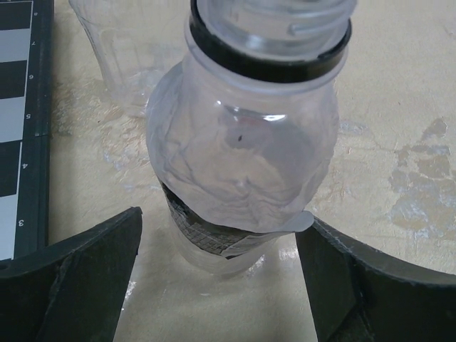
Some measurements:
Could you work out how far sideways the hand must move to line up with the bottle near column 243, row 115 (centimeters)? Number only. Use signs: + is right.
+1.0

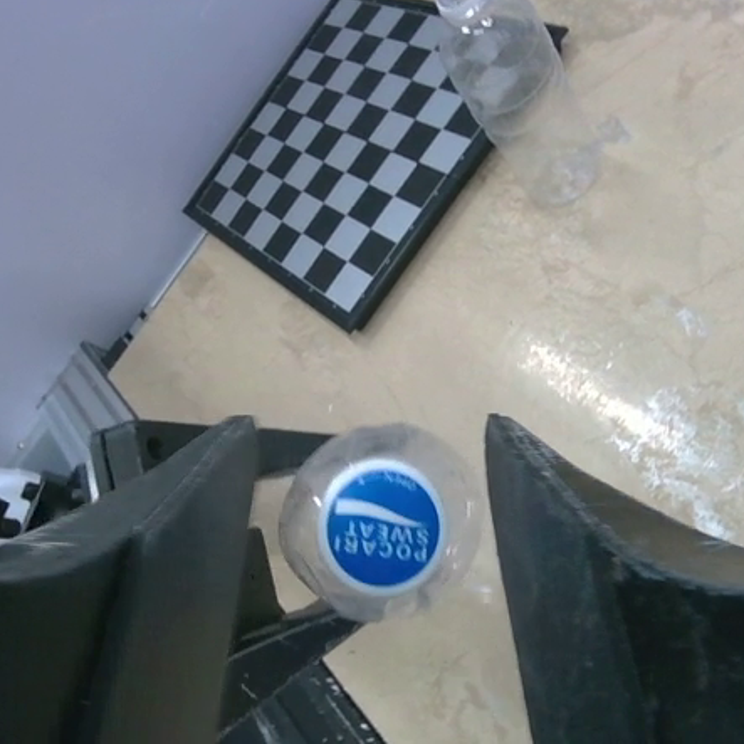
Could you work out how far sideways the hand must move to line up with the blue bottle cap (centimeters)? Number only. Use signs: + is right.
+0.3

